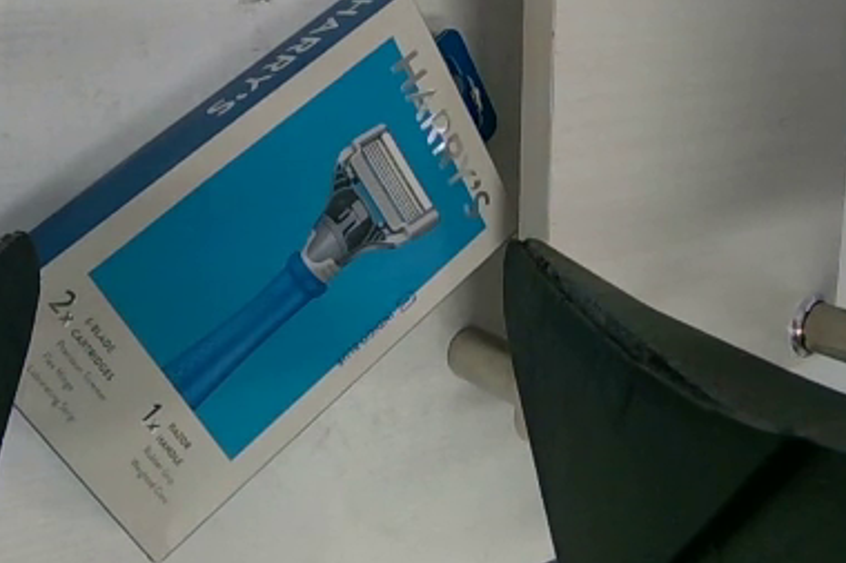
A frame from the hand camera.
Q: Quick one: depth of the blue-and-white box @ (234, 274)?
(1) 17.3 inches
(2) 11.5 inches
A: 2
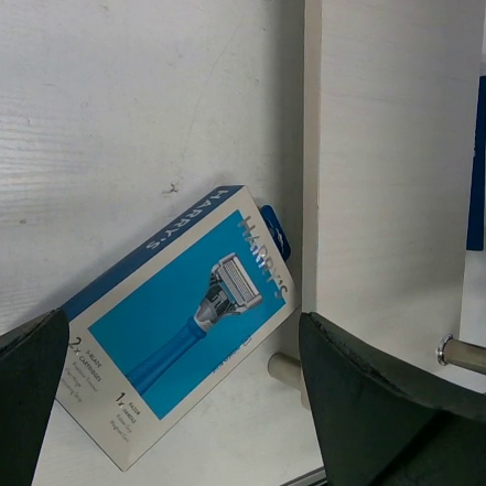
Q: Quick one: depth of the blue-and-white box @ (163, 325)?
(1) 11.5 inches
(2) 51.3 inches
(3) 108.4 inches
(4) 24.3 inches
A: 1
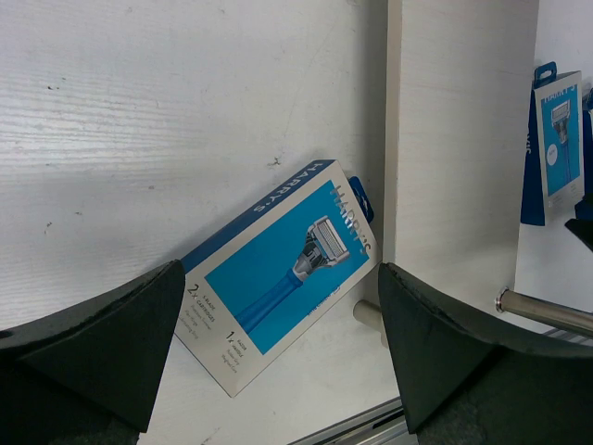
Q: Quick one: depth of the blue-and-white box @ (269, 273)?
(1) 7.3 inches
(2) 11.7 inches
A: 2
